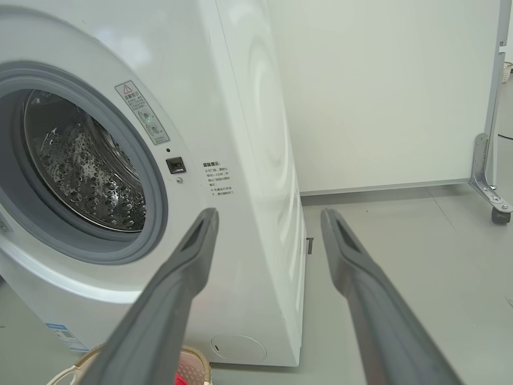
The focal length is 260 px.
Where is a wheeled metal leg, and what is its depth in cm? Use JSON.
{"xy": [502, 209], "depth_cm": 73.7}
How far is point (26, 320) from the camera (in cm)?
86.5
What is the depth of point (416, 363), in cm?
5.3
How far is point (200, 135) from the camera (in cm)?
30.3
